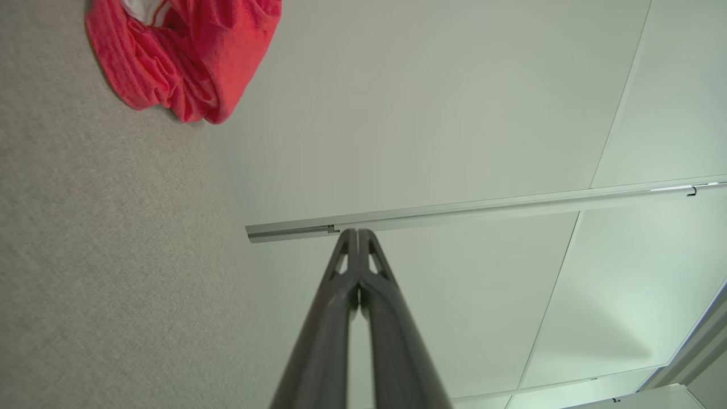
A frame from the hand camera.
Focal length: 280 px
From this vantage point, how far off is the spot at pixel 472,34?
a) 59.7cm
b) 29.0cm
a
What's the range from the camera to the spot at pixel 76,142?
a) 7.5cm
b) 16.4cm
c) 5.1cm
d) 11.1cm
b
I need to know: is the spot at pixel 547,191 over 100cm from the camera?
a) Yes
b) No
b
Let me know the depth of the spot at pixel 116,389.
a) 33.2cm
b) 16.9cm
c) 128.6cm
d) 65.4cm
b
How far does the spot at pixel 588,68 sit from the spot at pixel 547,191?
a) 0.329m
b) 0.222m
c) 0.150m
a
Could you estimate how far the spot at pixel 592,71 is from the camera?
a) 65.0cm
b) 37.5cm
a
